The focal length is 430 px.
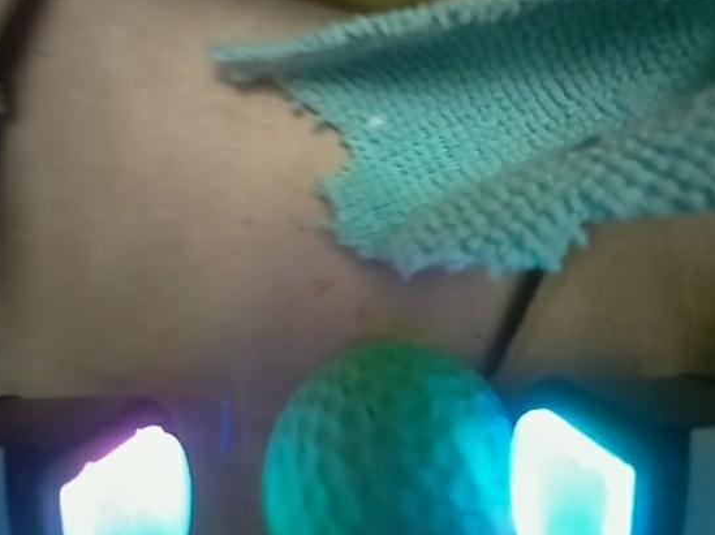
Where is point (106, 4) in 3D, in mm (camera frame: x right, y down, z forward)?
(-48, -50, 75)

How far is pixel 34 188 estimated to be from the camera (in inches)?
3.06

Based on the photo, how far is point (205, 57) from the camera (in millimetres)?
78

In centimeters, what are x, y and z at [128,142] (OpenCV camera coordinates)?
(-4.4, -2.4, 7.8)

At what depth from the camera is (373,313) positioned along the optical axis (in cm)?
8.3

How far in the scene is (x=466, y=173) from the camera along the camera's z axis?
8.1 centimetres

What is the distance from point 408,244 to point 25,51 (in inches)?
3.29

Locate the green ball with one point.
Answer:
(386, 469)

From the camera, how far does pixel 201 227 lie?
0.08 m

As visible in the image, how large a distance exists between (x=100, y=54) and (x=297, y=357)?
0.07m

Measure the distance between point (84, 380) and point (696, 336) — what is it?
123mm

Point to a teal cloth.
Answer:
(541, 123)

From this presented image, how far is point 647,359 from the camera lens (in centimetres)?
8.4

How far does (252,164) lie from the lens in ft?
0.26

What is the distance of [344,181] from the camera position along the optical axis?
0.08 meters

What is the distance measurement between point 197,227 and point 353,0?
0.167 ft
